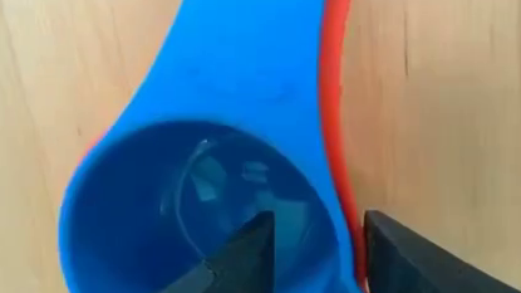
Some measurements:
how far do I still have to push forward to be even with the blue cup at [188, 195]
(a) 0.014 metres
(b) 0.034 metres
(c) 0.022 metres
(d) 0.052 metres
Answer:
b
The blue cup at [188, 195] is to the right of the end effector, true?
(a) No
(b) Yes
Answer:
a
